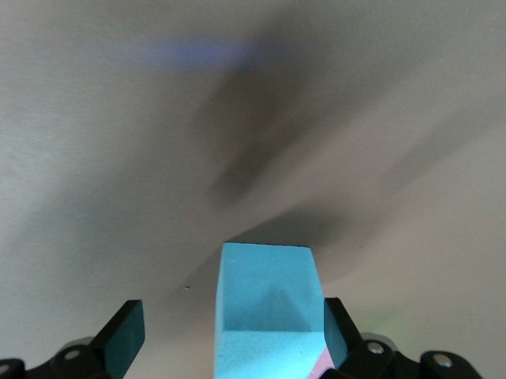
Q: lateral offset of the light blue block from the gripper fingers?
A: The left/right gap between the gripper fingers and the light blue block measures 1.9 centimetres to the right.
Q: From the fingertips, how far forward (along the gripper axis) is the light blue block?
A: Looking down the gripper's axis, the fingertips are behind the light blue block by 0.6 centimetres.
